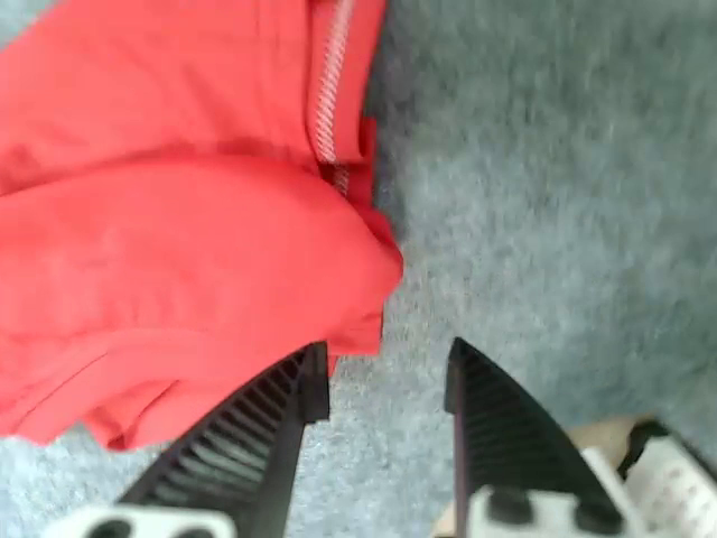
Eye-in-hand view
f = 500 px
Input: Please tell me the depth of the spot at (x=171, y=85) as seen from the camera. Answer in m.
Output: 0.177 meters
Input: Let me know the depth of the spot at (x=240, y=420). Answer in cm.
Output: 10.1 centimeters
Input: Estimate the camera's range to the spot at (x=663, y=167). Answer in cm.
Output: 18.9 centimeters
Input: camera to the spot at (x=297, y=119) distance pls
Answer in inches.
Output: 6.8 inches
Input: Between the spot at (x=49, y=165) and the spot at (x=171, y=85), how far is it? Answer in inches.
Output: 2.1 inches
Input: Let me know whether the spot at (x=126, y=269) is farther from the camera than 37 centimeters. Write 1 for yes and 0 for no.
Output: 0
